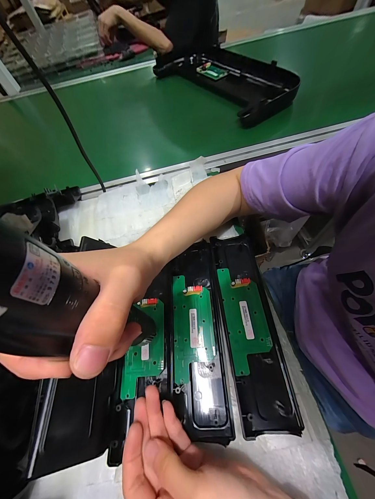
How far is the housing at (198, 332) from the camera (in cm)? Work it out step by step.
Edge pixels: (188, 250), (212, 443)
Physical span ≈ 26.9 cm
Span in the image = √((212 - 188)² + (443 - 250)²) = 194 px
Focal length ≈ 190 px
Distance = focal length · physical span / span in the image = 190 · 26.9 / 194 = 26.3 cm
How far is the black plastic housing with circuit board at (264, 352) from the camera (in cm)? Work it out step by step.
Edge pixels: (240, 236), (275, 434)
Physical span ≈ 27.7 cm
Span in the image = √((275 - 240)² + (434 - 236)²) = 201 px
Distance = focal length · physical span / span in the image = 190 · 27.7 / 201 = 26.2 cm
